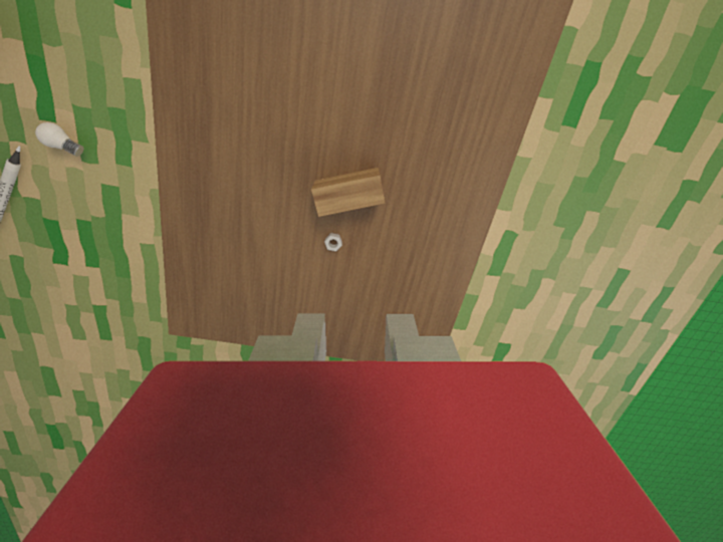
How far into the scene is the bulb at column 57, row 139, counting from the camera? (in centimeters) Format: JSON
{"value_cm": 33.3}
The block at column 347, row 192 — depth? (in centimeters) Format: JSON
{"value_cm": 34.0}
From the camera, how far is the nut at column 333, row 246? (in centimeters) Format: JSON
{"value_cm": 39.9}
